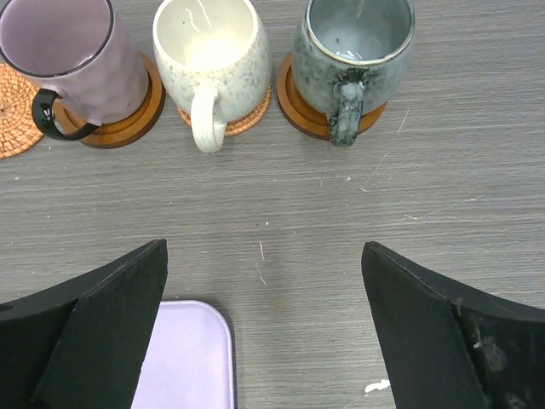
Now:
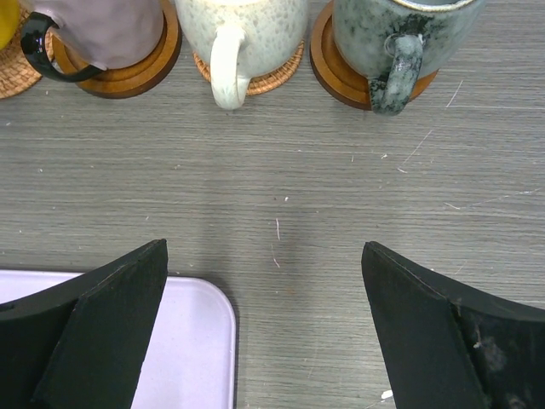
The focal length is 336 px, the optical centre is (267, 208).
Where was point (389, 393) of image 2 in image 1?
[372, 387]
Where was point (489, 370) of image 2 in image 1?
on the gripper
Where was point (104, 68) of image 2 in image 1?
[100, 124]
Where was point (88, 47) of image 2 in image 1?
[86, 109]
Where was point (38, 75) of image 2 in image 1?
[41, 133]
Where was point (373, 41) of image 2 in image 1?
[324, 88]
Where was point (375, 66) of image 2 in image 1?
[329, 106]
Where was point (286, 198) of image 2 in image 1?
[267, 223]
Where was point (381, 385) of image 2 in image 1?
[363, 380]
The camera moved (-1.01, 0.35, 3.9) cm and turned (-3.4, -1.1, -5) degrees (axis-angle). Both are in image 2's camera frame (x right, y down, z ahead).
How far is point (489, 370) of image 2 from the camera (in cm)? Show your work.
Same point in image 1: it moves with the camera, so can't triangulate
Depth ≈ 6.4 cm
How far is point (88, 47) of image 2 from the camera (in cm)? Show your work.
Same point in image 1: (86, 109)
Lens distortion: small
Corrected for the turn = (86, 109) rotated by (3.4, 1.1, 5) degrees = (101, 73)
Shift in y = 73 - 47 = 26 px
Pixels from centre = 73 - 208 = -135 px
Depth = (focal length * move down - pixels from centre * move ahead) / shift = (336 * 0.35 - (-135) * 3.9) / 26 = (117.6 - (-526.5)) / 26 = 644.1 / 26 = 24.8 cm
